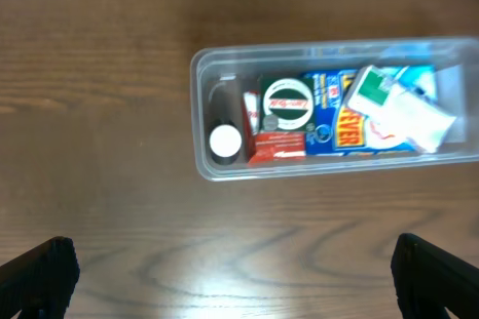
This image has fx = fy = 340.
[request] My fingers vs the blue pack located at column 348, row 134: how far apart, left to right (metres)? No need to be exact.
[reply] Something like 0.15 metres to the right.
[request] Along the approach direction, how far must the gripper still advance to reach the blue pack located at column 348, row 134 (metres)? No need to be exact.
[reply] I'd say 0.29 metres.
